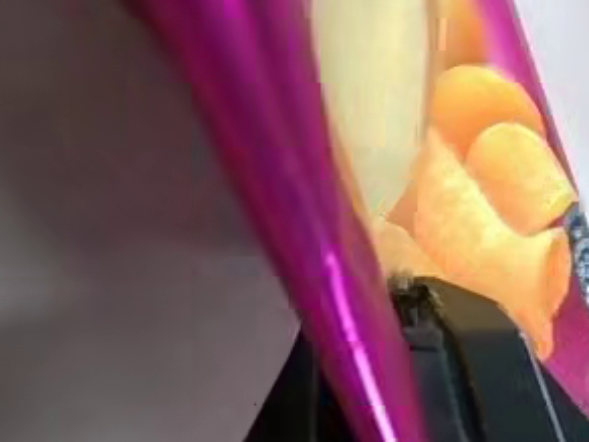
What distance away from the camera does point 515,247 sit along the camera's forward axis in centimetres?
11.7

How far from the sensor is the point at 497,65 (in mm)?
128

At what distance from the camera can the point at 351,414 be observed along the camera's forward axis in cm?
6.1

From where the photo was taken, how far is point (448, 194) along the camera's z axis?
110 millimetres

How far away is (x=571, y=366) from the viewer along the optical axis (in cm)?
12.4

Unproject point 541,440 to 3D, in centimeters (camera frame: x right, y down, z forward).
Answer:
(2.0, 1.7, 6.2)

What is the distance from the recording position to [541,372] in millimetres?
68

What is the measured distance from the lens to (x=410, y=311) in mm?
81

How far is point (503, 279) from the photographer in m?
0.11

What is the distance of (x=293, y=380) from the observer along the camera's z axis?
2.75 inches
